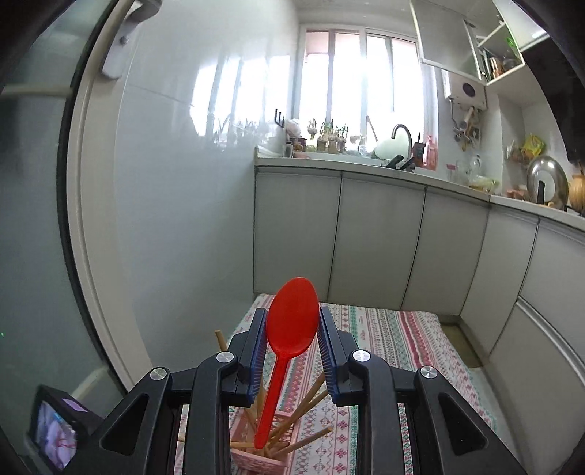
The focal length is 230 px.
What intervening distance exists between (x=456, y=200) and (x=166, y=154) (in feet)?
3.841

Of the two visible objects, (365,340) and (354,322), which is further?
(354,322)

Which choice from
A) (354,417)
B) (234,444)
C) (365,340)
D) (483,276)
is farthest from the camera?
(483,276)

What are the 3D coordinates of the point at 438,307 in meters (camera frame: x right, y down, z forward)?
(0.808, 0.282, 1.050)

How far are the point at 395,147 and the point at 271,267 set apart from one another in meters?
0.991

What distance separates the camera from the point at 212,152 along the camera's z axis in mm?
637

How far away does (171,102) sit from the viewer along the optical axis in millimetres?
390

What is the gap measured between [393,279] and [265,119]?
1.053 meters

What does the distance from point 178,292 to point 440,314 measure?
1.283 m

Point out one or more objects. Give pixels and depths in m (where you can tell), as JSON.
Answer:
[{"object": "holder", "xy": [261, 460]}, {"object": "red spoon", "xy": [289, 322], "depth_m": 0.107}]

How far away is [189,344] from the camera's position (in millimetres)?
641

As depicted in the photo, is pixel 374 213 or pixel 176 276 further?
pixel 374 213

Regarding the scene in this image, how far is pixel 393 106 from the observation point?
1.327 m

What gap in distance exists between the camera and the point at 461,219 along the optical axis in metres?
0.881

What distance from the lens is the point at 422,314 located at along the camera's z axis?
64.2 cm

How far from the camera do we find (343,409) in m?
0.340

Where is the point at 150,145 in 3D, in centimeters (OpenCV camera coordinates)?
(-31.6, -24.6, 37.9)

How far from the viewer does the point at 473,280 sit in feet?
3.093
